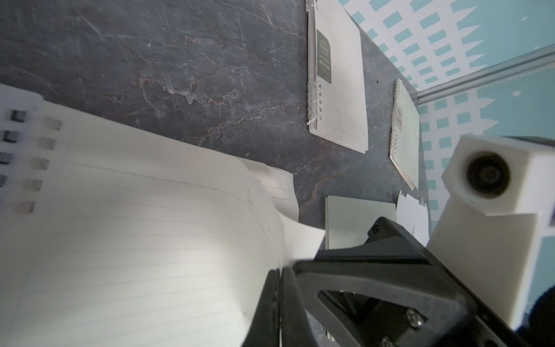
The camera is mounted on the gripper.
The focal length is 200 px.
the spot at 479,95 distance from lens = 57 cm
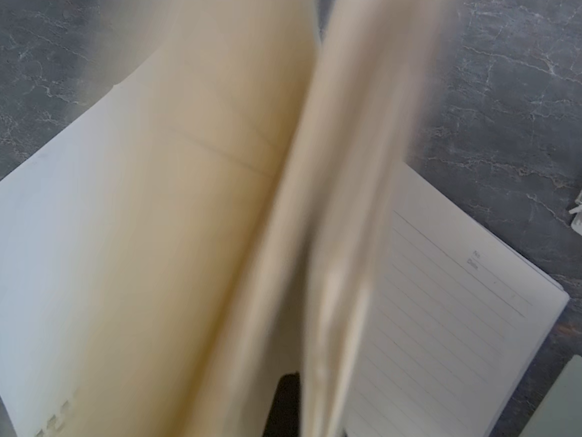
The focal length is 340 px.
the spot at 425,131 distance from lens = 25 cm
